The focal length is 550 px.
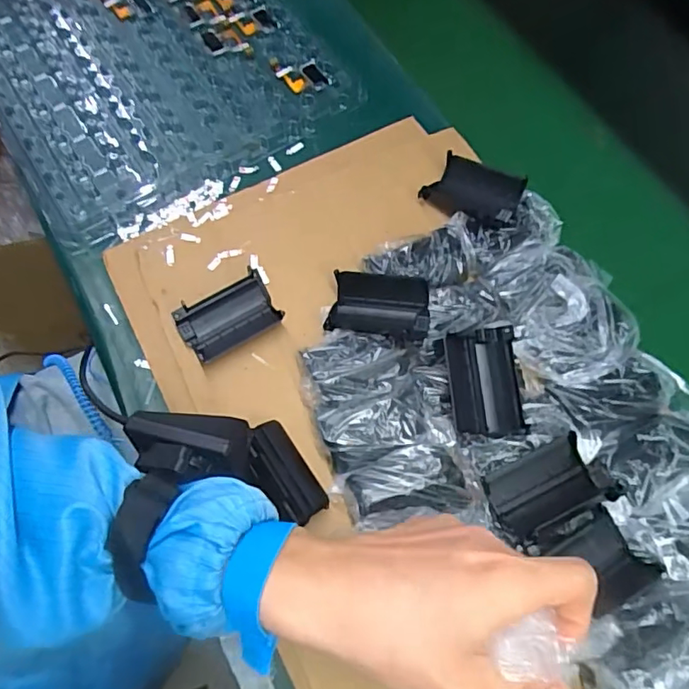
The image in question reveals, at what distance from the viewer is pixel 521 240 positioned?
1.401 feet

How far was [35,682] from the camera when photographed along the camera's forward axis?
0.372m

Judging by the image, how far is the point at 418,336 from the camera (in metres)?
0.384

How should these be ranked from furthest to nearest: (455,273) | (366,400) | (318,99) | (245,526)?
(318,99) > (455,273) > (366,400) > (245,526)

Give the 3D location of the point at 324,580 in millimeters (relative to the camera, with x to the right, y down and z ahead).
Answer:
(-10, 108, 254)

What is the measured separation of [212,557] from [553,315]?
29.0 centimetres

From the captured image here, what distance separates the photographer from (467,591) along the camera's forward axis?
9.82 inches

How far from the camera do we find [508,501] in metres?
0.357

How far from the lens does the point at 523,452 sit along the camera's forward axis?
1.199 ft

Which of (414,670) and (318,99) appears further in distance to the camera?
(318,99)

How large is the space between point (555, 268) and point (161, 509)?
1.042ft

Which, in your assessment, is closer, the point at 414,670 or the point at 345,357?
the point at 414,670

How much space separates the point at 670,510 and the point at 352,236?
0.932ft

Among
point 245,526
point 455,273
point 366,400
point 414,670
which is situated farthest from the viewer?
point 455,273

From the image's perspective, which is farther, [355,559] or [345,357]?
[345,357]

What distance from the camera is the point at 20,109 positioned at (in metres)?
0.467

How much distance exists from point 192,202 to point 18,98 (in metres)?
0.206

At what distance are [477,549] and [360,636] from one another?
0.068 metres

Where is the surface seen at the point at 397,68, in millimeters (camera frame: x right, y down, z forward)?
(50, -265, 524)

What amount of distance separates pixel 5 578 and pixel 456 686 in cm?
21.5

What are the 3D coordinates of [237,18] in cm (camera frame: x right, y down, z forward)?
(-10.8, -32.8, 53.2)

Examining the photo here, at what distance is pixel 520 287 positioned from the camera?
1.346ft

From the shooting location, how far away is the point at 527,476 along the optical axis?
36.2 centimetres
